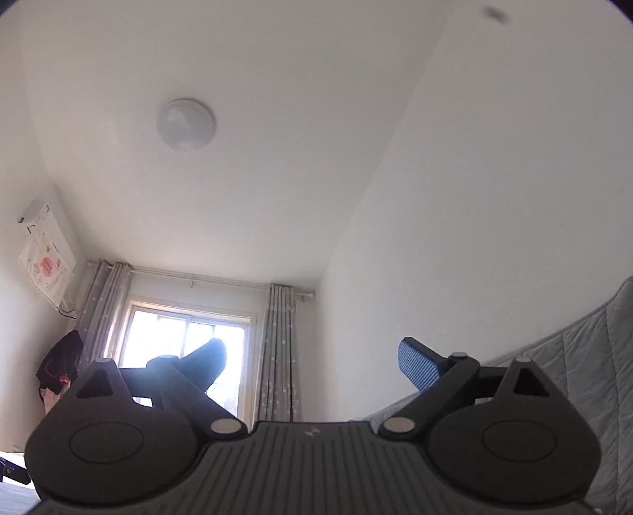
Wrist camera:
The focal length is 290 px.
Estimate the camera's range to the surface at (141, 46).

It's about 3.6 feet away.

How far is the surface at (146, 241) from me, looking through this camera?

I'd say 8.3 feet.

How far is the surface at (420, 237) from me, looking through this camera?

It's 4.4 feet away.

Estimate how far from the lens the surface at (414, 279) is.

The depth is 4.4 feet.

